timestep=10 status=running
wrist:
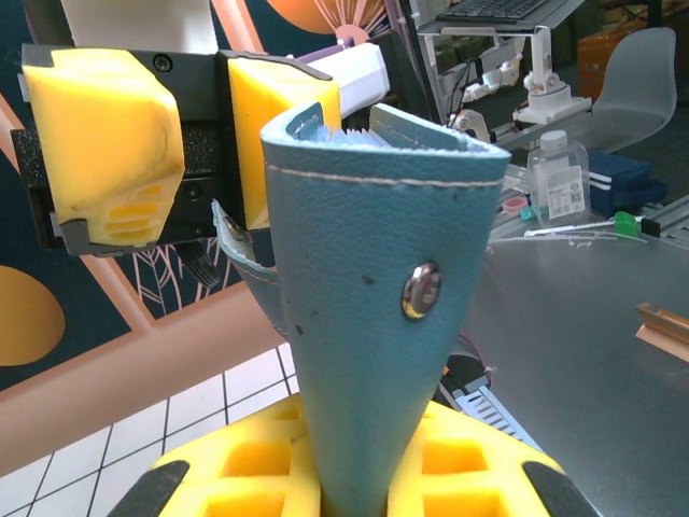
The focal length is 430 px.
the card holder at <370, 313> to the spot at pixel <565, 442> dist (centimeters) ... 47.8
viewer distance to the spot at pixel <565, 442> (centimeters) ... 43.3
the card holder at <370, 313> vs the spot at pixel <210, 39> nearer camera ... card holder at <370, 313>
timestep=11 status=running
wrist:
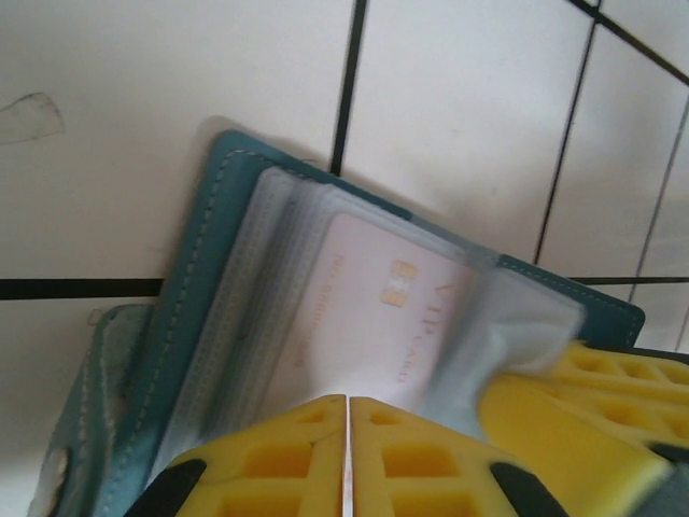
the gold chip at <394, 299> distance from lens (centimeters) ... 10.8
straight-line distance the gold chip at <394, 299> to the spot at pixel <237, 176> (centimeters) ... 4.8
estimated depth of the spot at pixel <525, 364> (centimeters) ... 12.0
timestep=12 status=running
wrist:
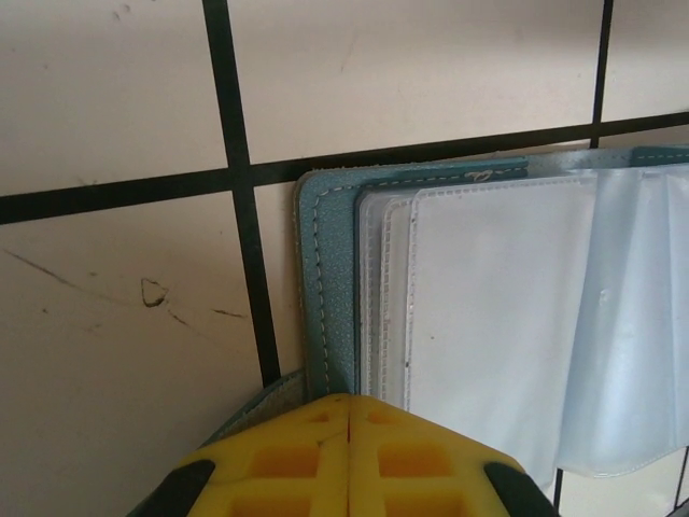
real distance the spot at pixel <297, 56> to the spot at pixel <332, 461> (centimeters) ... 6.7
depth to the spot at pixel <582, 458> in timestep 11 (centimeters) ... 9.3
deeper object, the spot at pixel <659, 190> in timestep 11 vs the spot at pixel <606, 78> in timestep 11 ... spot at pixel <659, 190> in timestep 11
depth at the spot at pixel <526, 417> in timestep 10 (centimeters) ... 47.1
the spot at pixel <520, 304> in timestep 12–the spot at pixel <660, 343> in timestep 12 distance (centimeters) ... 6.2
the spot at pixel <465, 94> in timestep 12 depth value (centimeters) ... 9.4
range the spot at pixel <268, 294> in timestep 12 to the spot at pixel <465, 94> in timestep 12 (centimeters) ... 6.1
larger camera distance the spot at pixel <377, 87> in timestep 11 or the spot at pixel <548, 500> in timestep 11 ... spot at pixel <377, 87> in timestep 11
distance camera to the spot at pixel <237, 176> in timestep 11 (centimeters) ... 9.0
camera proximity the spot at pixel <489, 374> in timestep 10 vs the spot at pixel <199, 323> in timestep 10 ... spot at pixel <489, 374> in timestep 10
